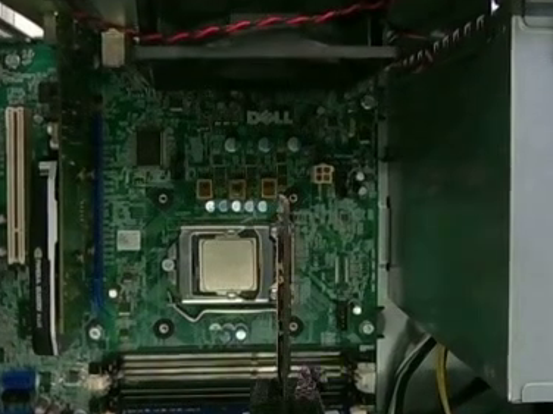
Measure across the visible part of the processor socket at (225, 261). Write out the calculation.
Physical size ≈ 4.5 cm
Edges: (224, 303), (226, 226)
Size in the image = sqrt((226 - 224)^2 + (303 - 226)^2) = 77 px
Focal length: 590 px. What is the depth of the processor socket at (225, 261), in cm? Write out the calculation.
Distance = focal length * physical size / size in the image = 590 * 4.5 / 77 = 34.5 cm
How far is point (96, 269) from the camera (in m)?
0.322
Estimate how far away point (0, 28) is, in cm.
29.8
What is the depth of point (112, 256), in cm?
33.5
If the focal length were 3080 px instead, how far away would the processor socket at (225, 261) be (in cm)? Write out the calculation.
Distance = focal length * physical size / size in the image = 3080 * 4.5 / 77 = 180.0 cm
